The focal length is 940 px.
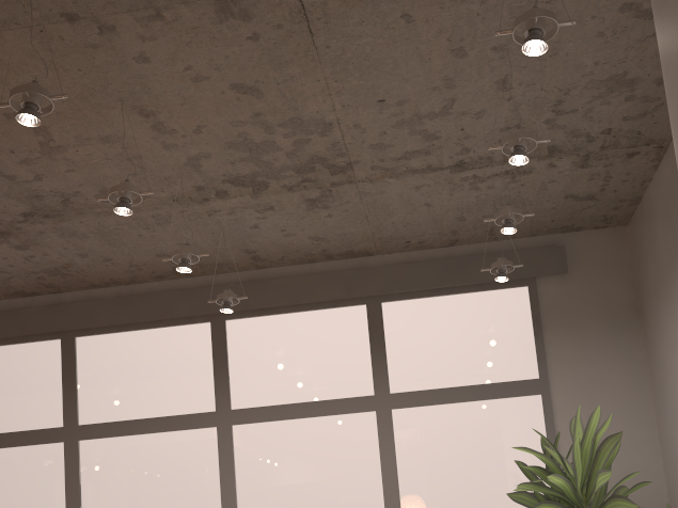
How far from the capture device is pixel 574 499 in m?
3.99

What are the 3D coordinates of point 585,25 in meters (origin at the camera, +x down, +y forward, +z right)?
(-0.84, 3.64, 0.92)

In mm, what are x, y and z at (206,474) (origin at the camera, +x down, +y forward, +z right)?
(1387, 5826, -838)

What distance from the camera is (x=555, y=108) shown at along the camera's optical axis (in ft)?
14.1

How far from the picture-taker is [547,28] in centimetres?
364

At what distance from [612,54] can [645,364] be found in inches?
96.3

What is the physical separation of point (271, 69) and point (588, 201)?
2438mm

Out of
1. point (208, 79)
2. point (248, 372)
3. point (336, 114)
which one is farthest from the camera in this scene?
point (248, 372)

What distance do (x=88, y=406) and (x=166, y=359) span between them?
0.60 m

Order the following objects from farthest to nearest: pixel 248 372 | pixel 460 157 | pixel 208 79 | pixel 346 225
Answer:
pixel 248 372 > pixel 346 225 > pixel 460 157 > pixel 208 79

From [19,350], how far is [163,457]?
1246 mm

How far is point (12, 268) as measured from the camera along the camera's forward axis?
575 cm

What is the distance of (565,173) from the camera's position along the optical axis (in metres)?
5.03

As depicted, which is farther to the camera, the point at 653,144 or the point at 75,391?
the point at 75,391

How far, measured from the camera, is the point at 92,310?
6.20 metres

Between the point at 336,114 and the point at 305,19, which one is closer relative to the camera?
the point at 305,19

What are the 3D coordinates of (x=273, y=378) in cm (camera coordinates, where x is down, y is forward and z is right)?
(79, 595, -42)

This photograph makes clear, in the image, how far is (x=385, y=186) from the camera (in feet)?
16.4

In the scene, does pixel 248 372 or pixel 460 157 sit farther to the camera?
pixel 248 372

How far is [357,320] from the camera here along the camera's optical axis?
599cm

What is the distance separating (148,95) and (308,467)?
278 cm

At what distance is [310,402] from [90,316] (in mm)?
1580

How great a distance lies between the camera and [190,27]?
3428mm
